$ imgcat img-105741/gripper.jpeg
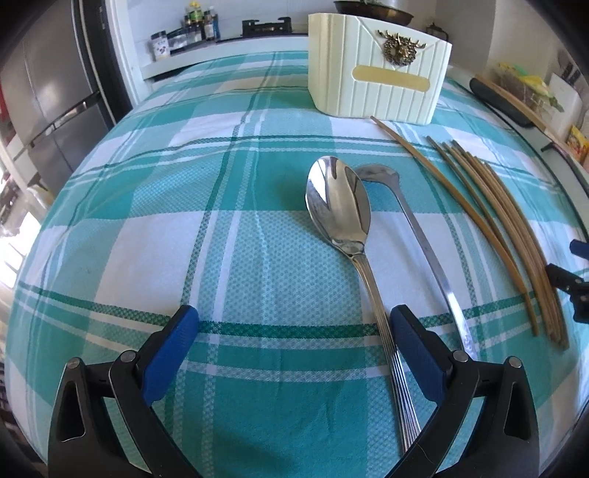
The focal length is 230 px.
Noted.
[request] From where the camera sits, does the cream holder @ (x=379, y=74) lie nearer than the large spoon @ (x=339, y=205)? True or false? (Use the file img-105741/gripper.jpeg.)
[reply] false
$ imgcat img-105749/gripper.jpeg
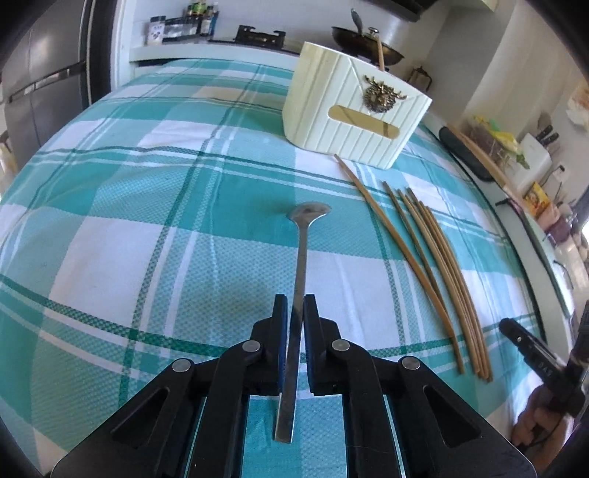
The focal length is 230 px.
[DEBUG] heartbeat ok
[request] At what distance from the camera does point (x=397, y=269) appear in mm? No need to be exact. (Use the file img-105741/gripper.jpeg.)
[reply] around 123 mm
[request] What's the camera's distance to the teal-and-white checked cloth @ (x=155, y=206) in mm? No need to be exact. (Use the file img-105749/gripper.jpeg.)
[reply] around 150 mm
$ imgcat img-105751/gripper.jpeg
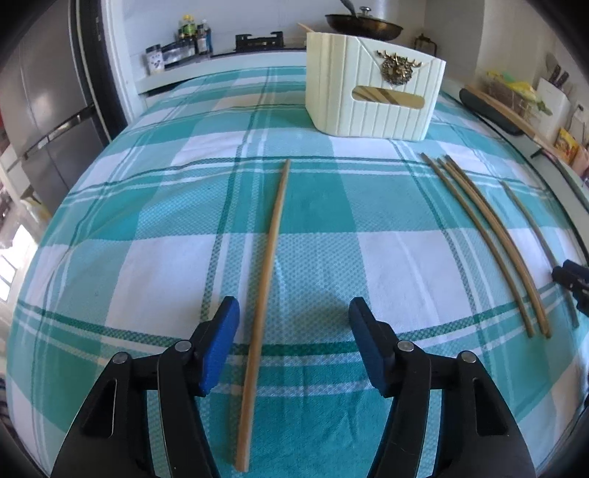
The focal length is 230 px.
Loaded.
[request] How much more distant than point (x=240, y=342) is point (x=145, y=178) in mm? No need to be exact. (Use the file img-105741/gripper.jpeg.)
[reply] around 73 mm
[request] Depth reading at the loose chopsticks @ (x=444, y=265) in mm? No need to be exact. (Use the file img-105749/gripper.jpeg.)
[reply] around 201 mm
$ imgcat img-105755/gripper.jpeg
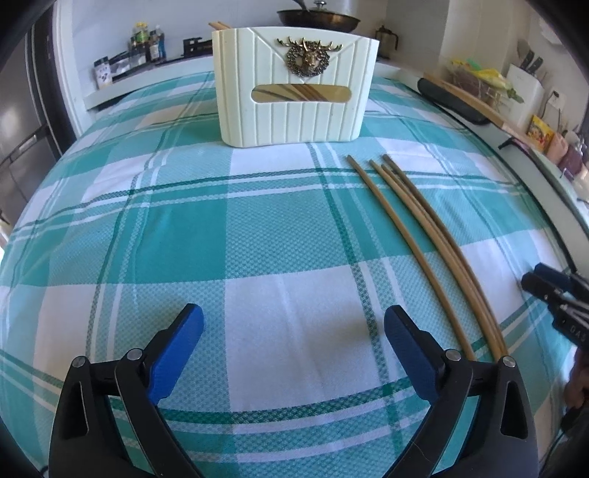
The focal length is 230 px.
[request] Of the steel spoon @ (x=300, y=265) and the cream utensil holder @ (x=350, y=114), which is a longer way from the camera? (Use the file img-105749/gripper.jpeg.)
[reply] the cream utensil holder
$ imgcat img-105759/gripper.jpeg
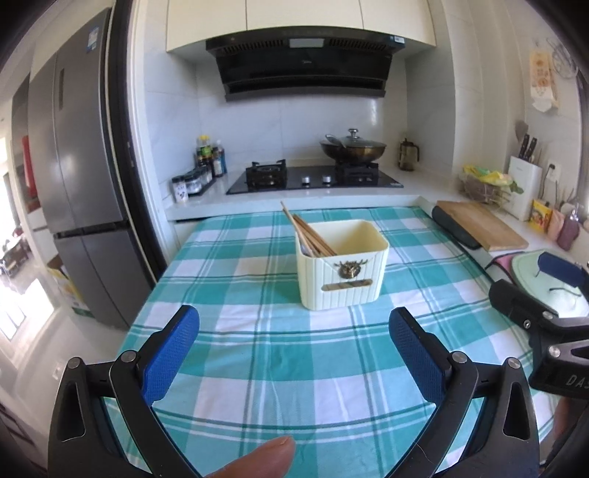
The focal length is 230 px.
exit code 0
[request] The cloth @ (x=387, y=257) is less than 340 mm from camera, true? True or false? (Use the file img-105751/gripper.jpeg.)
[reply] true
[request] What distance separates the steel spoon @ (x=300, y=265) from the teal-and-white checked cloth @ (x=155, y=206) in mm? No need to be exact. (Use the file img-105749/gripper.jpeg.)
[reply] around 118 mm
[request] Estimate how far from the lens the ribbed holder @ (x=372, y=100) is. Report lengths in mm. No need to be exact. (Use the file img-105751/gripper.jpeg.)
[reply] around 204 mm
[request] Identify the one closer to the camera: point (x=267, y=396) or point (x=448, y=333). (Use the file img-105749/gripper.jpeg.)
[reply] point (x=267, y=396)
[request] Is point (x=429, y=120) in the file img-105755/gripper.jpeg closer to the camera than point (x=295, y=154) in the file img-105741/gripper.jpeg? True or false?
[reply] false
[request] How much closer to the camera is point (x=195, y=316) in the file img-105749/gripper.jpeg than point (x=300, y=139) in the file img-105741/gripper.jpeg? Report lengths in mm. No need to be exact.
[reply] 80 mm
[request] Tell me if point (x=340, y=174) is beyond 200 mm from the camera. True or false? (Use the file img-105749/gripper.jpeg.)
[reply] true
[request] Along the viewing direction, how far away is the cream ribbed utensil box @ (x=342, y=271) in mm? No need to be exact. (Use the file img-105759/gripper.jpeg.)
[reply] around 372 mm
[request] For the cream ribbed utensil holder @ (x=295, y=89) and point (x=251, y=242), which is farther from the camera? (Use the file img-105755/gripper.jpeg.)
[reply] the cream ribbed utensil holder @ (x=295, y=89)
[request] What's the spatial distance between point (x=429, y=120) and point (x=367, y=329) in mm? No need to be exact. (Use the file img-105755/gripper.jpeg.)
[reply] around 427 mm
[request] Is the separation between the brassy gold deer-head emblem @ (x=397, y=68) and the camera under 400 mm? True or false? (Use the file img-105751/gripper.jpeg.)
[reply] true
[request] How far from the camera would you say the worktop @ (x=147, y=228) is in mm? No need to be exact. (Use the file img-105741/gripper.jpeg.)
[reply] around 143 mm
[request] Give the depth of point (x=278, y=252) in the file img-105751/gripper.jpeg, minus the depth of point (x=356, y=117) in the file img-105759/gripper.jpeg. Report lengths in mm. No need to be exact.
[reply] -996 mm
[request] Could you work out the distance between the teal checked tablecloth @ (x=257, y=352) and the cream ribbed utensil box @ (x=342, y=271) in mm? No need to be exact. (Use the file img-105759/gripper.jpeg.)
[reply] around 198 mm
